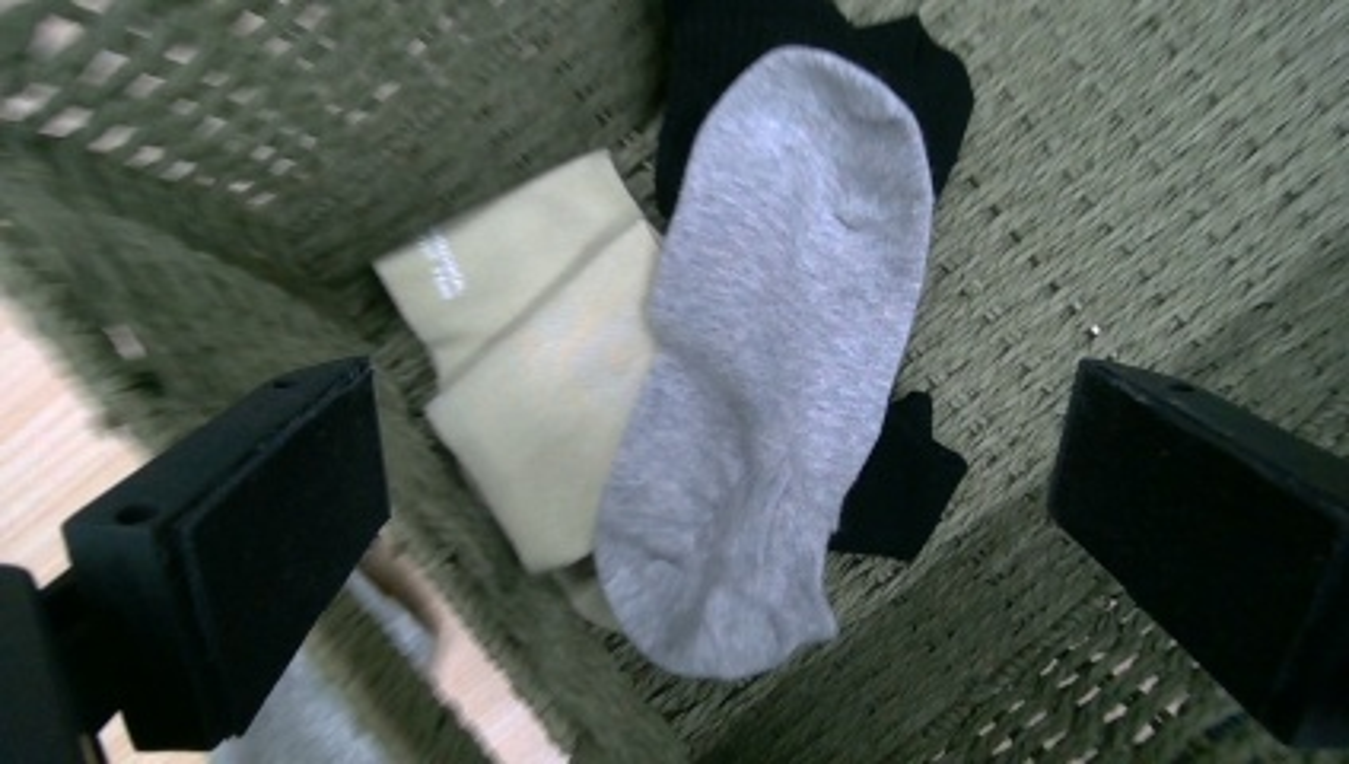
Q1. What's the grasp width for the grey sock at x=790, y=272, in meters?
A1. Best guess: 0.063 meters.

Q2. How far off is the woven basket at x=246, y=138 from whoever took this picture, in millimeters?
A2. About 171 millimeters.

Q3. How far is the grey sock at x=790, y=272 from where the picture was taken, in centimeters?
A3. Depth: 18.0 centimeters.

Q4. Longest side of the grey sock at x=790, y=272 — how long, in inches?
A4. Looks like 6.1 inches.

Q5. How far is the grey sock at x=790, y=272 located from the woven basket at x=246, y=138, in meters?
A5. Around 0.141 meters.

